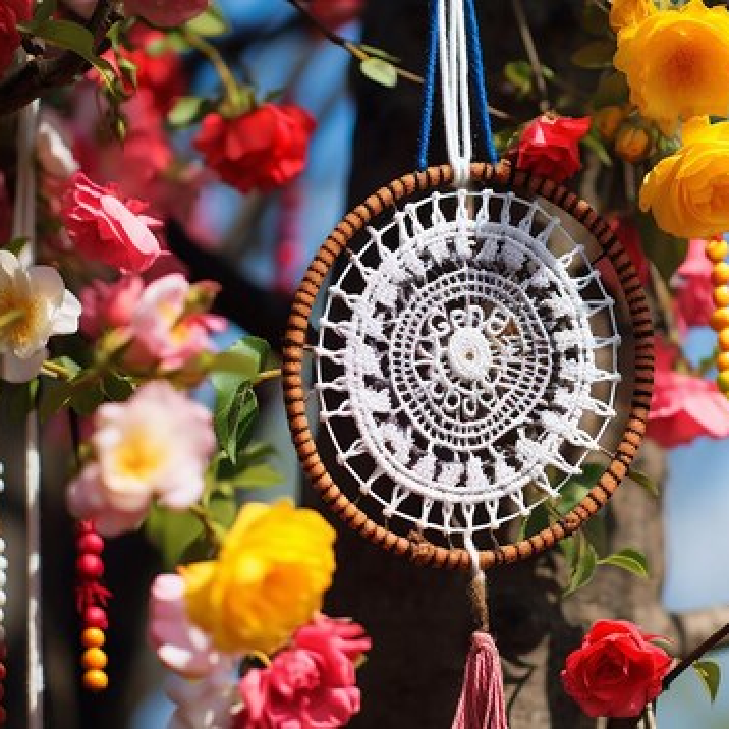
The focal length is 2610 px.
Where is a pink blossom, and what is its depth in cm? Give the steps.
Location: (143, 459)
Edges: (86, 518), (194, 402)
Size in the image = sqrt((194 - 86)^2 + (518 - 402)^2) = 158 px
True size ≈ 6.2 cm
Distance = focal length * true size / size in the image = 2610 * 6.2 / 158 = 102.4 cm
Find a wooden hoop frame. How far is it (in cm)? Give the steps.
Location: (302, 326)
Edges: (420, 563), (510, 167)
Size in the image = sqrt((510 - 420)^2 + (563 - 167)^2) = 406 px
True size ≈ 17.6 cm
Distance = focal length * true size / size in the image = 2610 * 17.6 / 406 = 113.1 cm
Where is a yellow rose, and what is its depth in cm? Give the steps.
Location: (263, 577)
Edges: (210, 634), (318, 514)
Size in the image = sqrt((318 - 210)^2 + (634 - 514)^2) = 161 px
True size ≈ 6.3 cm
Distance = focal length * true size / size in the image = 2610 * 6.3 / 161 = 102.1 cm
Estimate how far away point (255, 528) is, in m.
1.01
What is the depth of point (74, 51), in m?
1.13
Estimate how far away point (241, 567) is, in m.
1.01
